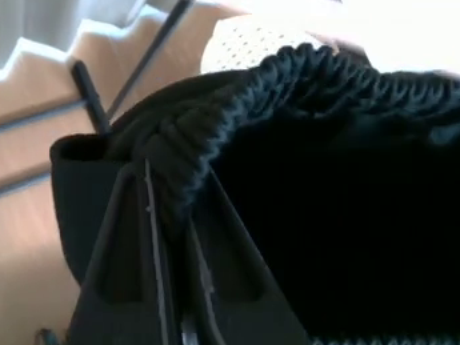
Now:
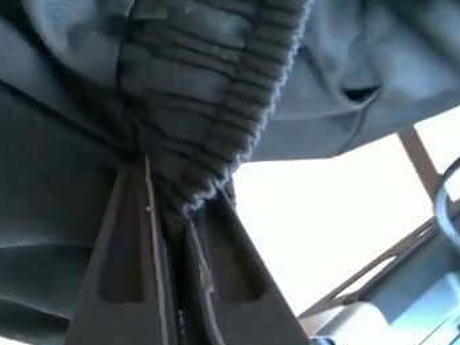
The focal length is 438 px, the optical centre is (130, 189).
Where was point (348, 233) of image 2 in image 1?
out of view
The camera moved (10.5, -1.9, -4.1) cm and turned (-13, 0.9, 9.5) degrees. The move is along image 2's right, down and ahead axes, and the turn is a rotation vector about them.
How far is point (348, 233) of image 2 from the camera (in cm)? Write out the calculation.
Match in image 1: out of view, so can't triangulate
Depth ≈ 150.4 cm
